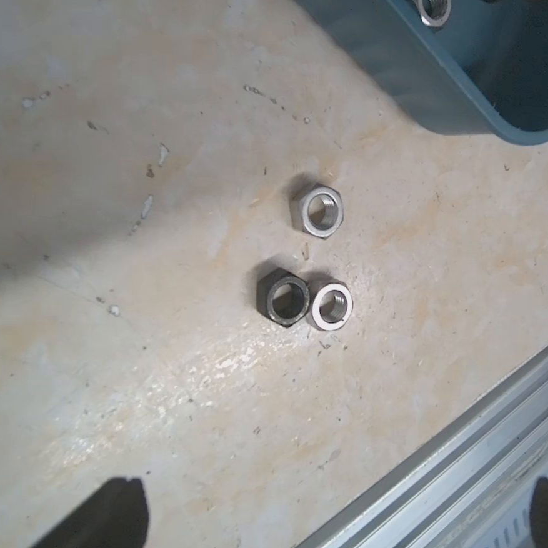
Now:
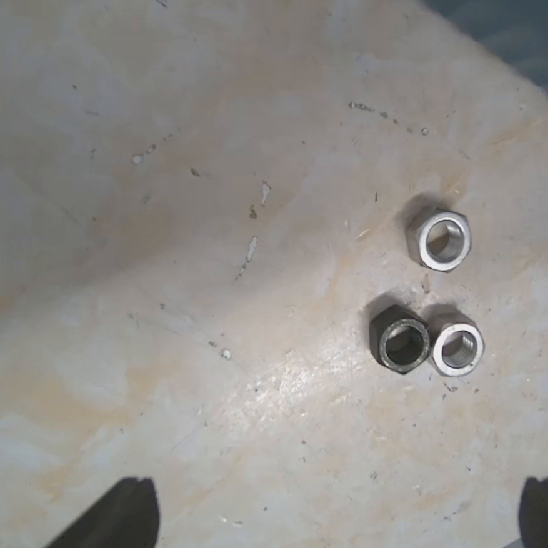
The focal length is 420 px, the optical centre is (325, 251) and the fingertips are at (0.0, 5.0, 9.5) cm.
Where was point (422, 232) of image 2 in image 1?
[305, 202]
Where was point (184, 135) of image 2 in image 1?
[82, 88]
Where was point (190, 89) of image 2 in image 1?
[92, 45]
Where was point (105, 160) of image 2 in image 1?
out of view
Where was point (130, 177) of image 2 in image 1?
[18, 120]
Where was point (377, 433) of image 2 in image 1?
[260, 389]
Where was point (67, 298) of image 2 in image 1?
out of view
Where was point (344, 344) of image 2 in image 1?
[233, 304]
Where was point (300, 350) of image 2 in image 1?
[191, 309]
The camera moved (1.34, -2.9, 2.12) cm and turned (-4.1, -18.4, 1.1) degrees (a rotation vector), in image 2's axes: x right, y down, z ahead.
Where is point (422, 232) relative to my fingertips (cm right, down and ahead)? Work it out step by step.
In image 1: (305, 202)
Lens distortion: small
Without the rotation = (305, 202) rotated by (4.1, 18.4, -1.1) degrees = (442, 168)
Shift in y = 168 − 232 = -64 px
Pixels from centre = 168 − 251 = -83 px
Depth = (focal length × move down − pixels from centre × move ahead) ÷ shift = (420 × (-2.9) − (-83) × 2.12) ÷ (-64) = (-1218 − (-175.96)) ÷ (-64) = -1042.04 ÷ (-64) = 16.3 cm
Right of the camera = (x − centre x) × depth ÷ focal length = (422 − 325) × 16.3 ÷ 420 = 3.8 cm
Down from the camera = (y − centre y) × depth ÷ focal length = (232 − 251) × 16.3 ÷ 420 = -0.7 cm
From the fingertips = (right, down, depth) − fingertips = (3.8, -0.7, 16.3) − (0.0, 5.0, 9.5) = (3.8, -5.7, 6.8) cm
Between the fingers? no
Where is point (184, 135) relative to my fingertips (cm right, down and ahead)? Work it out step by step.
In image 1: (82, 88)
Lens distortion: small
Without the rotation = (82, 88) rotated by (4.1, 18.4, -1.1) degrees = (231, 77)
Shift in y = 77 − 135 = -58 px
Pixels from centre = 77 − 251 = -174 px
Depth = (focal length × move down − pixels from centre × move ahead) ÷ shift = (420 × (-2.9) − (-174) × 2.12) ÷ (-58) = (-1218 − (-368.88)) ÷ (-58) = -849.12 ÷ (-58) = 14.6 cm
Right of the camera ≈ -5.0 cm
Down from the camera ≈ -3.8 cm
From the fingertips = (right, down, depth) − fingertips = (-5.0, -3.8, 14.6) − (0.0, 5.0, 9.5) = (-5.0, -8.8, 5.1) cm
Between the fingers? no
